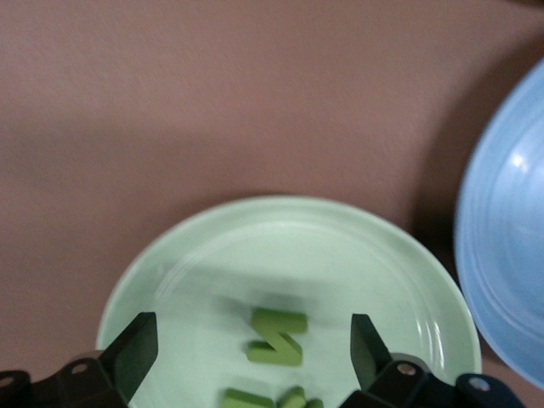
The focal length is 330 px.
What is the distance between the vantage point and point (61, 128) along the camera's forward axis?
17.6cm

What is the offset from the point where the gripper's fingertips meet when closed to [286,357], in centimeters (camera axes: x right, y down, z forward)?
(1.7, 2.2, 2.0)

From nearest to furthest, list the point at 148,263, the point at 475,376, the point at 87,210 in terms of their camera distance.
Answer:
the point at 475,376 < the point at 148,263 < the point at 87,210

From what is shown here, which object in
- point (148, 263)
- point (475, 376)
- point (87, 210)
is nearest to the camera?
point (475, 376)

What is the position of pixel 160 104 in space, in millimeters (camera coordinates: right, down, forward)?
(-60, -54, 172)

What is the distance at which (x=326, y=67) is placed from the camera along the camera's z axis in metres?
0.167

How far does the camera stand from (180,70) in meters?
0.169

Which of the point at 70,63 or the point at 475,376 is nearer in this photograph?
the point at 475,376

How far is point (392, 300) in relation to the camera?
0.182m

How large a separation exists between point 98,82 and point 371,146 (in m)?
0.147

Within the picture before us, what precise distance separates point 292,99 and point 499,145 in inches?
3.94

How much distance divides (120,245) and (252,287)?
79 millimetres

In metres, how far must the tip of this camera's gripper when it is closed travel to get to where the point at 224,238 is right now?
0.050

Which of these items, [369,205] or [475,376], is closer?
[475,376]

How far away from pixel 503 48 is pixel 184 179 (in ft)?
0.579

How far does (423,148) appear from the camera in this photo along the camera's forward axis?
0.173 m

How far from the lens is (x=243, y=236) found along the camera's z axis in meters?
0.176

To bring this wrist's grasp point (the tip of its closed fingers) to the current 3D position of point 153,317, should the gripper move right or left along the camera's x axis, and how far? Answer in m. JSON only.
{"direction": "left", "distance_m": 0.044}

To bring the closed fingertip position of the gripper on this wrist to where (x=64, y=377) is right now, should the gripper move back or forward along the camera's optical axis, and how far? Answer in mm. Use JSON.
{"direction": "back", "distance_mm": 64}

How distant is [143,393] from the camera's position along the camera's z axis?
0.189 metres

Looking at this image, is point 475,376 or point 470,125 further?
point 470,125

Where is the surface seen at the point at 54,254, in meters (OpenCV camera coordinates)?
(-0.128, 0.027, 0.190)

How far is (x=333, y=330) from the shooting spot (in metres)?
0.188

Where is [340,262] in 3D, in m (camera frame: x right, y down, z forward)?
(0.036, 0.030, 0.179)

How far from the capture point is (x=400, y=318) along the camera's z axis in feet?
0.602

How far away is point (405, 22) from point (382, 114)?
45 mm

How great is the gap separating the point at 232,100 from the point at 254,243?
0.076m
